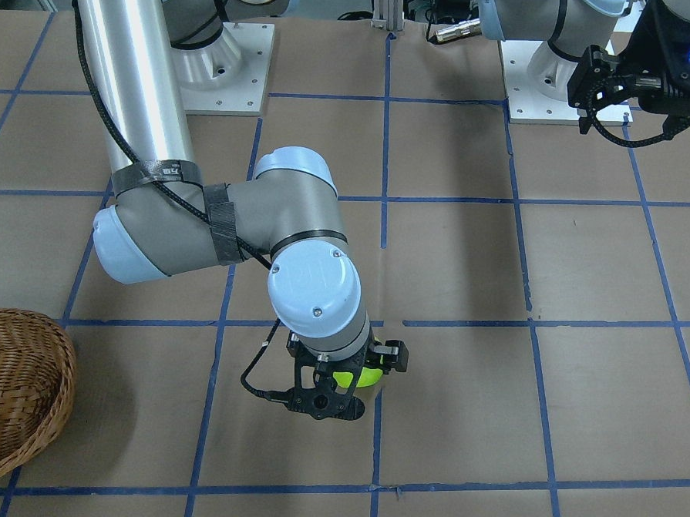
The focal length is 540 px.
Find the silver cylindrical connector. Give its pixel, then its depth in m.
(463, 28), 1.173 m
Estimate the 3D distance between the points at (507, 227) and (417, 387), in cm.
32.7
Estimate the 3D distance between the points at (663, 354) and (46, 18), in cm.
140.0
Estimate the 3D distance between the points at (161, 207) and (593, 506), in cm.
66.3
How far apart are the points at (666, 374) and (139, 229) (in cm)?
75.4
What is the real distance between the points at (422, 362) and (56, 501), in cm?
52.2
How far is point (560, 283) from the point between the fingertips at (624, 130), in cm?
37.0
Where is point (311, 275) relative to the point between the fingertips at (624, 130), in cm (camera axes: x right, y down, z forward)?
-31.3, 15.0, -12.8
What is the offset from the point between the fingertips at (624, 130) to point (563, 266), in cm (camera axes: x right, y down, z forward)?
1.9, 16.3, 33.6
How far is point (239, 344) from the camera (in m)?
0.829
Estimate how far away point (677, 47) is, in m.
0.421
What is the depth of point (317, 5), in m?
2.273
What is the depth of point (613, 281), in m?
0.909
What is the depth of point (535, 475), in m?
0.751
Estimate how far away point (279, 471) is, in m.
0.739
